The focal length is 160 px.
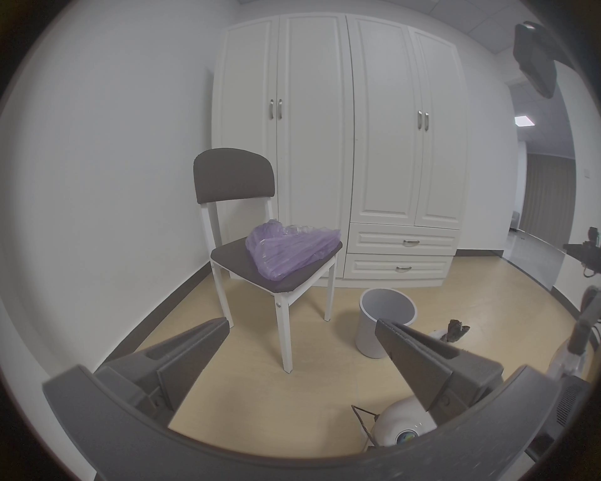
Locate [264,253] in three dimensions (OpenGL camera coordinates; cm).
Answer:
(-8.3, -2.7, -36.4)

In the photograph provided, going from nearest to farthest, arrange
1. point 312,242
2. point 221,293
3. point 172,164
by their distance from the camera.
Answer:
point 312,242 < point 221,293 < point 172,164

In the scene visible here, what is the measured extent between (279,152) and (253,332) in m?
0.91

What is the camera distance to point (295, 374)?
509 millimetres

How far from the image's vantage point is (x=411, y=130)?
652 millimetres

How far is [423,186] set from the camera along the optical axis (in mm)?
749

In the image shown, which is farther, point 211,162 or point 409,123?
point 409,123

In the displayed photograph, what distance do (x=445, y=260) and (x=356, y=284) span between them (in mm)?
661

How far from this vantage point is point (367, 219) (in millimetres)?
856

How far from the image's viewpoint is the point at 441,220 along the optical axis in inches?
31.30

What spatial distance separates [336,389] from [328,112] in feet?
3.94

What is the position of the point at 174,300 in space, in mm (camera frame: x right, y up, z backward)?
(-763, -356, -794)

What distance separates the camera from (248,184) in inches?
25.31

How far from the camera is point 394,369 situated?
489mm

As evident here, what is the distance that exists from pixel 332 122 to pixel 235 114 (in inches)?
20.97

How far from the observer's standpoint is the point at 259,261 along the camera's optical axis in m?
0.35

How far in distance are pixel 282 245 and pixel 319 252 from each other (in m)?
0.12

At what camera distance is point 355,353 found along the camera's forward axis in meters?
0.59

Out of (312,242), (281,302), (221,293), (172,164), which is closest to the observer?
(281,302)

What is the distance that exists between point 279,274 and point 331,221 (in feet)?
2.03

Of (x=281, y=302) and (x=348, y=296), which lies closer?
(x=281, y=302)

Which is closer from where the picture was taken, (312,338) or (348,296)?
(312,338)

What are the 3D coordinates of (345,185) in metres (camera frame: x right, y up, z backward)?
(0.235, 0.291, -0.805)
